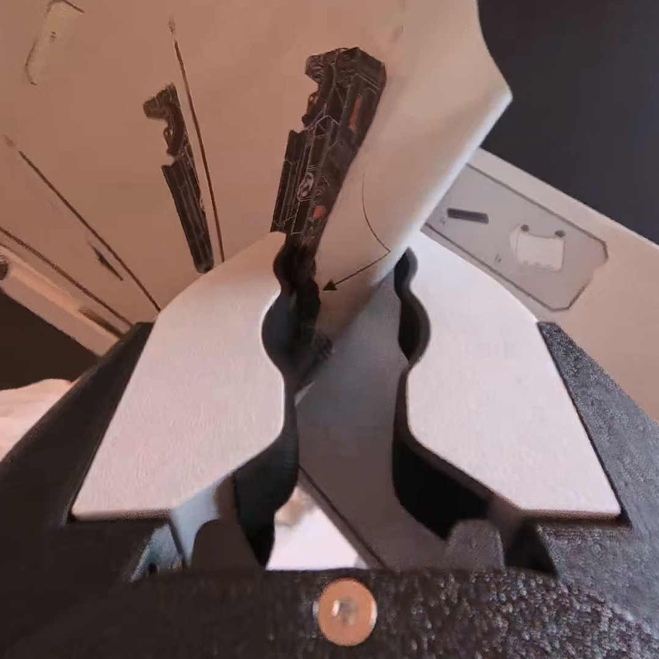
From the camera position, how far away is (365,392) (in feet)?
0.512

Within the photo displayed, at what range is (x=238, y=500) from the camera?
72mm

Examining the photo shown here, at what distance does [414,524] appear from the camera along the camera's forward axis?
15.8cm

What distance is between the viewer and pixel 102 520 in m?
0.067

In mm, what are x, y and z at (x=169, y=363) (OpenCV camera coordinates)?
(-27, 5, 87)

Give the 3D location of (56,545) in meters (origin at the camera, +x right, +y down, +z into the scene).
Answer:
(-0.032, 0.025, 0.064)

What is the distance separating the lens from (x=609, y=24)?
137 mm

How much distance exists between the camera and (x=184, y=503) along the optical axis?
0.221 feet

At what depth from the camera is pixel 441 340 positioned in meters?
0.090

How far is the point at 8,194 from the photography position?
0.192 m

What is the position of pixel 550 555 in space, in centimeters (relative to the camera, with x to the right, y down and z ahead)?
(2.7, 2.6, 6.1)

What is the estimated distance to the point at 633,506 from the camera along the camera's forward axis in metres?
0.065
